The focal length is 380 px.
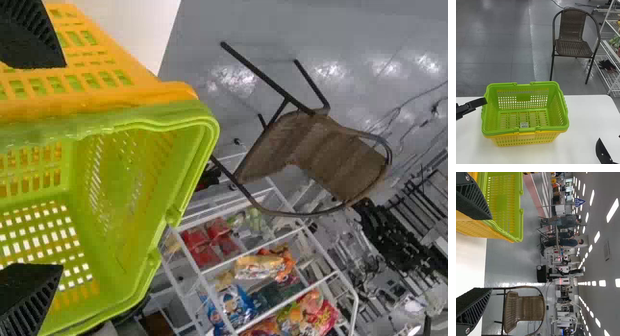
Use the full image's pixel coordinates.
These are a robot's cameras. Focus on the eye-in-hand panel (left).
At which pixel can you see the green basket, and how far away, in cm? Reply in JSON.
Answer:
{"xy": [9, 227], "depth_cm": 47.5}

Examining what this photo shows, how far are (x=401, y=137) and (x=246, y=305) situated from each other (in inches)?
132.42

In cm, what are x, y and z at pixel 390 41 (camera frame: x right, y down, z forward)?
(105.0, -80.0, 243.8)

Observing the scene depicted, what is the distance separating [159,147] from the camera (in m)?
0.328

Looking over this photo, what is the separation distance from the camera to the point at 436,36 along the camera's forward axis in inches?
109.20

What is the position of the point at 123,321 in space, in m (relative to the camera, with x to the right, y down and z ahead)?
(-1.049, 1.611, 3.872)

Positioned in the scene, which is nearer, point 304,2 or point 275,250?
point 304,2

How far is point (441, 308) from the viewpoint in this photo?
3679 millimetres

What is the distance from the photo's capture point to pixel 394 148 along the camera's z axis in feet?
15.244

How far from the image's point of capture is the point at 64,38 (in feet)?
0.967

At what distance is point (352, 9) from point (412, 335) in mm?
2862

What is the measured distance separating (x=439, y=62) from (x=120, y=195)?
137.75 inches

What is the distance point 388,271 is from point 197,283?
2.448 m

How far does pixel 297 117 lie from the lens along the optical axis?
4.987 feet

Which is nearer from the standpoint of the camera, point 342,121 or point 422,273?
point 342,121

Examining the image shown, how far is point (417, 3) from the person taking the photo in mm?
2259

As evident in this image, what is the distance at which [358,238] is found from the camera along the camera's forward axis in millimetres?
3772

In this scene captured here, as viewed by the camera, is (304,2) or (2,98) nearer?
(2,98)
